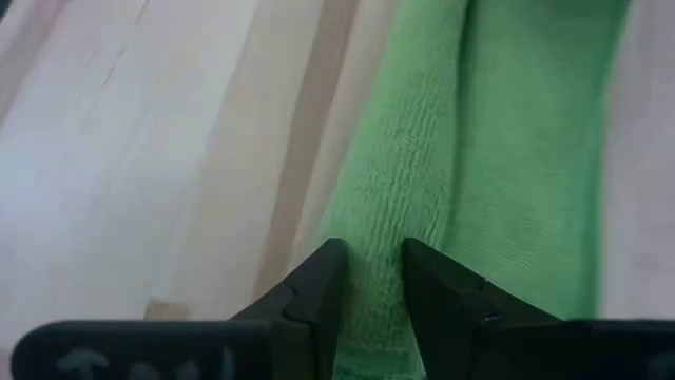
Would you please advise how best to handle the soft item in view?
Pinch a fold and lift gently.

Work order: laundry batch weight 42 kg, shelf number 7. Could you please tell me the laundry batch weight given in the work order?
The laundry batch weight is 42 kg.

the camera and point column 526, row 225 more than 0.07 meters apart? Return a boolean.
true

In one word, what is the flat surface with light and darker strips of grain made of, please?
Wood

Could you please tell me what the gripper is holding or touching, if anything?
The gripper's fingers are around part of a green cloth.

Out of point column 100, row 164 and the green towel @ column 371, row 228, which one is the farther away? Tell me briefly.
Point column 100, row 164 lies farther out.

